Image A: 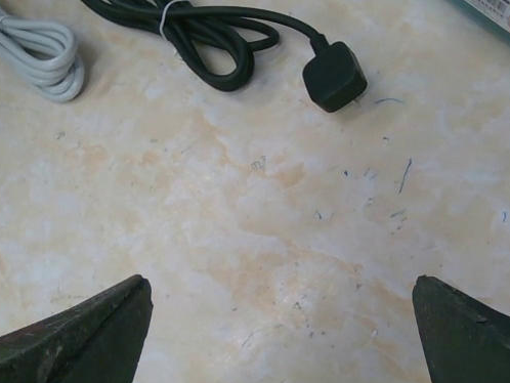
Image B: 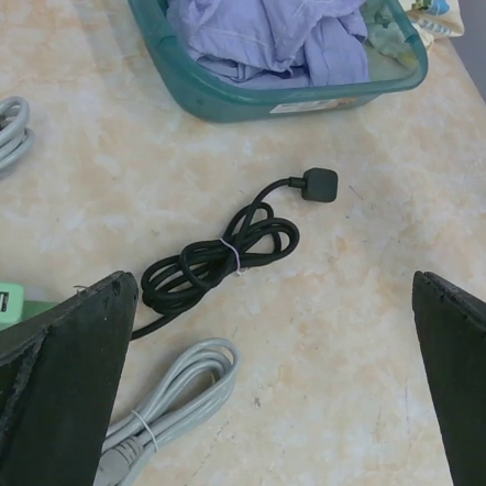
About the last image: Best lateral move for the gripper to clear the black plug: left.
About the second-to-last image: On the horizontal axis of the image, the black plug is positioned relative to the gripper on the right.
